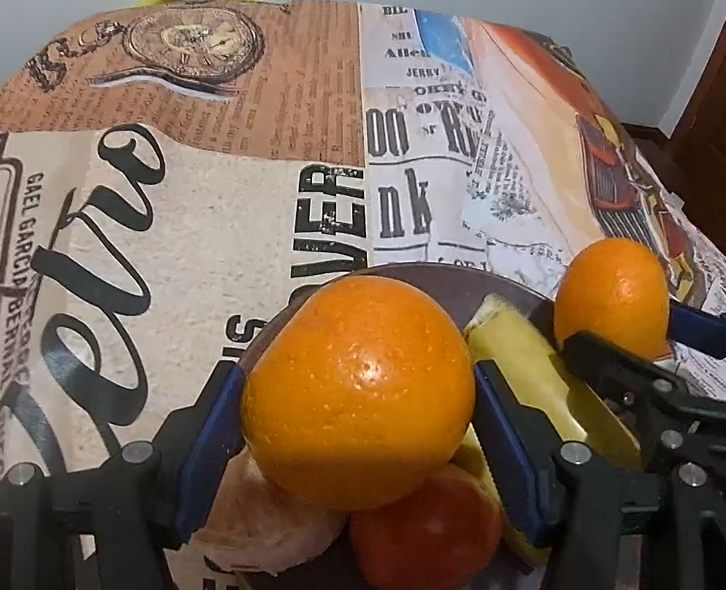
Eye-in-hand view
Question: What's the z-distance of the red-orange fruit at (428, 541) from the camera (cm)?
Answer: 10.6cm

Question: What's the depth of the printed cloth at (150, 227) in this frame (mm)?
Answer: 206mm

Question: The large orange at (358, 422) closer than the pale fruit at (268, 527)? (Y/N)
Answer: Y

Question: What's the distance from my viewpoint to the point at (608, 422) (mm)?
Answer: 148mm

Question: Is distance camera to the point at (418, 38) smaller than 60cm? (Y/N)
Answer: Y

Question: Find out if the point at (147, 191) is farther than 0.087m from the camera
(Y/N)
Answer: Y

